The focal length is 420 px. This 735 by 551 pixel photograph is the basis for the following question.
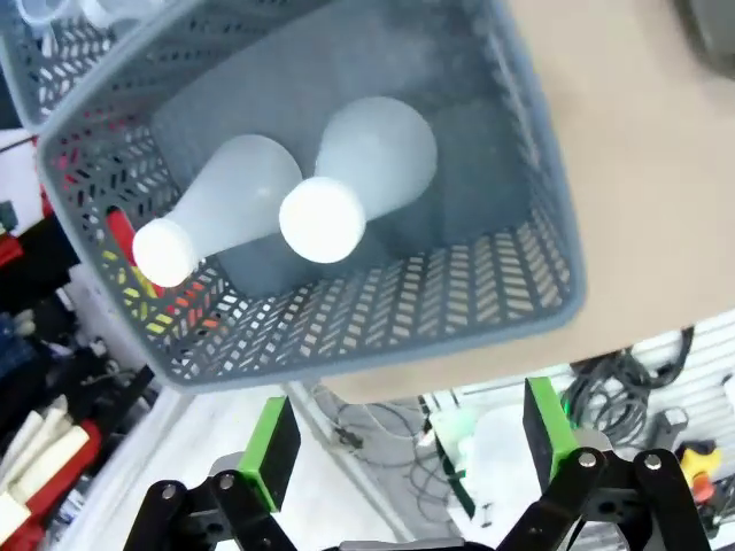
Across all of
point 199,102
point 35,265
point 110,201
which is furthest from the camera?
point 35,265

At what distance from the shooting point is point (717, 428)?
52.1 cm

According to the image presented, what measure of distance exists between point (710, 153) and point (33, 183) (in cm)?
233.7

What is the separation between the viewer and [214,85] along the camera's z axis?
0.30 metres

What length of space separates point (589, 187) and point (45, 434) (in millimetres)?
1334

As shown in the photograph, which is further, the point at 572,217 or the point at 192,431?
the point at 192,431

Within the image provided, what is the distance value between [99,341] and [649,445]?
8.180 ft

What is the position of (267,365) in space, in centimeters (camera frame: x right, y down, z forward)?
(-7.1, 5.7, 27.8)

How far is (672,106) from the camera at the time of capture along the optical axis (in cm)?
23.1

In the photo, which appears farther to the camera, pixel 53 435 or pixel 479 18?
pixel 53 435

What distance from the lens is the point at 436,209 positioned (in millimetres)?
310

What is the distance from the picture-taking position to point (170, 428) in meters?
1.45

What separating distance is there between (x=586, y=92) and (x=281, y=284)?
302mm

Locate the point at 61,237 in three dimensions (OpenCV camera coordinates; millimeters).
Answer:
(-1003, -147, 1088)

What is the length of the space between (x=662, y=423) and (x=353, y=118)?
614 millimetres

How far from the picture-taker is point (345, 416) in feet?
6.02

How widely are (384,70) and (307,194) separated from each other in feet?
0.48

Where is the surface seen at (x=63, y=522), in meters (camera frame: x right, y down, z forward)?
(-1.125, 0.884, 1.037)

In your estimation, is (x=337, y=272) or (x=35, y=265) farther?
(x=35, y=265)

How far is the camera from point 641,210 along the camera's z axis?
0.911 ft

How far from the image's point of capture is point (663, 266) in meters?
0.29

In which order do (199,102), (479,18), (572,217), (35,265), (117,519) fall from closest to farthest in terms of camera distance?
1. (572,217)
2. (479,18)
3. (199,102)
4. (35,265)
5. (117,519)

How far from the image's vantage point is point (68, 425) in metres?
0.97
